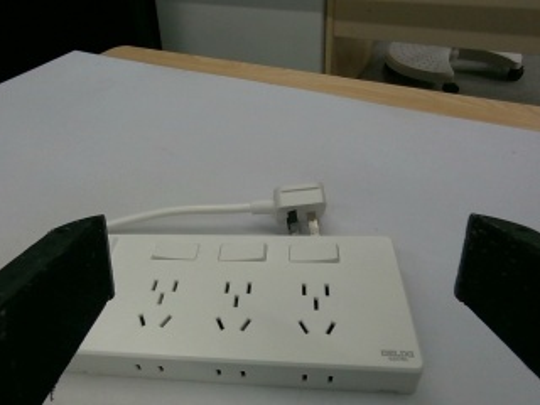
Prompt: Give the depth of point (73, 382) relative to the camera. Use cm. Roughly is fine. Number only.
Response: 20

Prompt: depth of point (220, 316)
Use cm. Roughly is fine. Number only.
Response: 20

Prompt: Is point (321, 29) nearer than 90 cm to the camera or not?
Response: no

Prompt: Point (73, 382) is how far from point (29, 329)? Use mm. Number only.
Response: 172

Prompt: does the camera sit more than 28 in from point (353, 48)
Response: yes

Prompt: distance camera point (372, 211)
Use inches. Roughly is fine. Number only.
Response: 11

